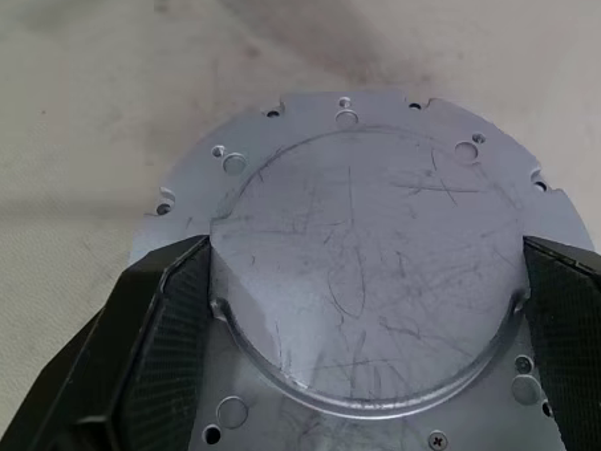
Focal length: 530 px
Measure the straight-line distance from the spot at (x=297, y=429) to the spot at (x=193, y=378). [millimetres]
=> roughly 19 millimeters
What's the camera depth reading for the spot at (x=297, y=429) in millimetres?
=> roughly 88 millimeters
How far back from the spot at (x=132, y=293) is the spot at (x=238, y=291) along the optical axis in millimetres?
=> roughly 21 millimeters
